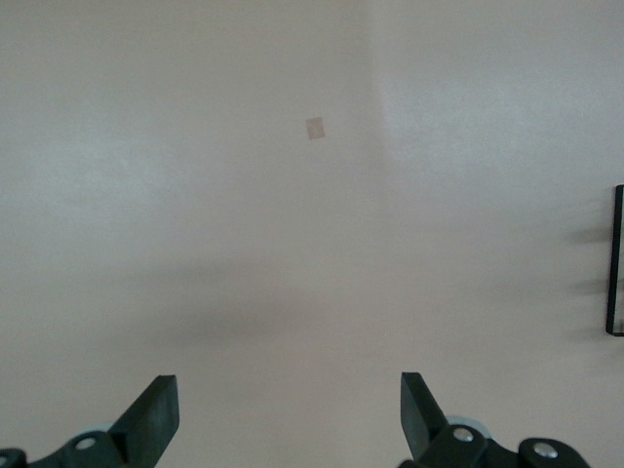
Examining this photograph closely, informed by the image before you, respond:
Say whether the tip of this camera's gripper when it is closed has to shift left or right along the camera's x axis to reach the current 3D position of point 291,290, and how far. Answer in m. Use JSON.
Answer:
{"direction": "left", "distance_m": 0.027}

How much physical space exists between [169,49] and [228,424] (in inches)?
23.38

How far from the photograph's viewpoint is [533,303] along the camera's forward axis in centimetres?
57.1

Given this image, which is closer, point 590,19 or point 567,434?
point 590,19

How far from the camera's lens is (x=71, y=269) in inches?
23.63

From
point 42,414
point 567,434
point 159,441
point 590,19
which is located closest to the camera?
point 159,441

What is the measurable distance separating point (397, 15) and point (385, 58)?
6.1 centimetres

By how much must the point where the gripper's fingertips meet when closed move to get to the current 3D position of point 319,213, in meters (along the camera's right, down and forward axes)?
(0.017, -0.100, 0.406)

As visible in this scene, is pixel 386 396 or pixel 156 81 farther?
pixel 386 396

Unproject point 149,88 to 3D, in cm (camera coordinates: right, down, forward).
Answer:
(-24.6, -22.3, 55.9)

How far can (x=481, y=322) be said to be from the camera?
0.578 meters

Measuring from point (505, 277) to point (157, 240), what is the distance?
21.13 inches

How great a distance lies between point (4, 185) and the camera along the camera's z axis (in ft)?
1.930

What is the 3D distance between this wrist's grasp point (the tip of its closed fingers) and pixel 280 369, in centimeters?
46.6

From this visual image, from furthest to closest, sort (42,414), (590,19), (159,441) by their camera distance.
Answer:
1. (42,414)
2. (590,19)
3. (159,441)

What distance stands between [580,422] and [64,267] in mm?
855

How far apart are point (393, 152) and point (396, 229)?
4.48 inches

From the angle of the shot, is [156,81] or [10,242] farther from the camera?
[10,242]

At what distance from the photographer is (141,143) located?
0.570 meters

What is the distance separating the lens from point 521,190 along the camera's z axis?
551mm

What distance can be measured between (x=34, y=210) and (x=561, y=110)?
0.808m

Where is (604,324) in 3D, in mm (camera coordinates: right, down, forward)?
(441, 131, 569)

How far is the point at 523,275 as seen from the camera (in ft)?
1.859

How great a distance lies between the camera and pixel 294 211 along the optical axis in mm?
571

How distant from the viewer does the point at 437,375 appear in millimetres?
593

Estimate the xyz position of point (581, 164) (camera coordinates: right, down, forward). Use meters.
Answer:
(0.386, -0.107, 0.542)

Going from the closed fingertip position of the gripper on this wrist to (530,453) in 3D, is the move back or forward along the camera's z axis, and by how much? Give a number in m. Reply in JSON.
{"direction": "back", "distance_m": 0.070}
